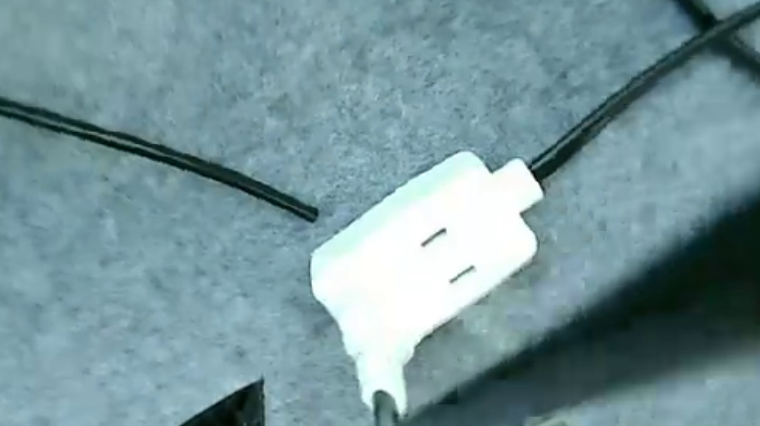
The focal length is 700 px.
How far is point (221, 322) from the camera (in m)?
0.191
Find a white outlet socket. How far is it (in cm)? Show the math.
Pixel: (424, 264)
Opposite edges: (359, 216), (469, 305)
Apparent size = sqrt((469 - 359)^2 + (305 - 216)^2) = 141 px
Actual size: about 3.4 cm
Distance = focal length * actual size / apparent size = 700 * 3.4 / 141 = 16.9 cm
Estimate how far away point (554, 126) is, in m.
0.166
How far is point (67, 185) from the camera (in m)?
0.170
